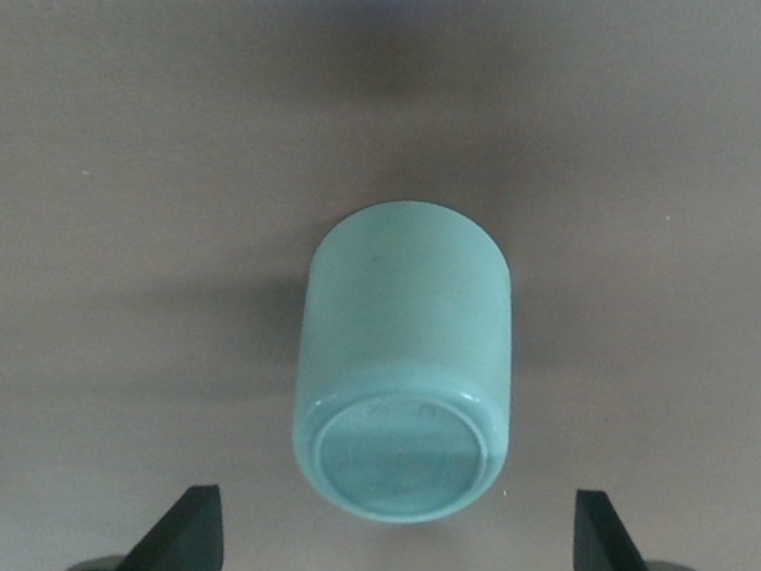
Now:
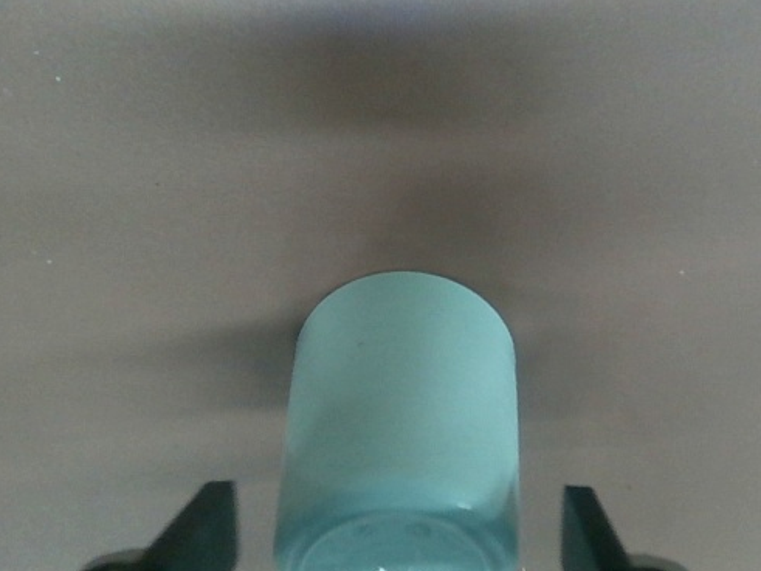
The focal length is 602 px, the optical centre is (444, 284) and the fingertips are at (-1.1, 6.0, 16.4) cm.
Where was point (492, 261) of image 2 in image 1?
[492, 199]
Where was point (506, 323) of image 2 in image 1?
[503, 255]
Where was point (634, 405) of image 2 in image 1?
[616, 351]
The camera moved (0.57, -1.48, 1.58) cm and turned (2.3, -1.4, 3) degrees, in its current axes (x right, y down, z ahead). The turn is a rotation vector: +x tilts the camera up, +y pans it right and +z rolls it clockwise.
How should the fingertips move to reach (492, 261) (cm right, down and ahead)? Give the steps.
Match in image 1: (492, 199)
Lens distortion: small
Corrected for the turn = (492, 199) rotated by (-2.3, 1.4, -3) degrees = (503, 221)
Shift in y = 221 - 261 = -40 px
Pixels from centre = 221 - 284 = -63 px
Depth = (focal length * move down - pixels from centre * move ahead) / shift = (602 * (-1.48) - (-63) * 1.58) / (-40) = (-890.96 - (-99.54)) / (-40) = -791.42 / (-40) = 19.8 cm
Right of the camera = (x - centre x) * depth / focal length = (492 - 444) * 19.8 / 602 = 1.6 cm
Down from the camera = (y - centre y) * depth / focal length = (261 - 284) * 19.8 / 602 = -0.8 cm
Offset = (right, down, depth) - fingertips = (1.6, -0.8, 19.8) - (-1.1, 6.0, 16.4) = (2.7, -6.8, 3.4) cm
Is that point where the fingertips would close? no
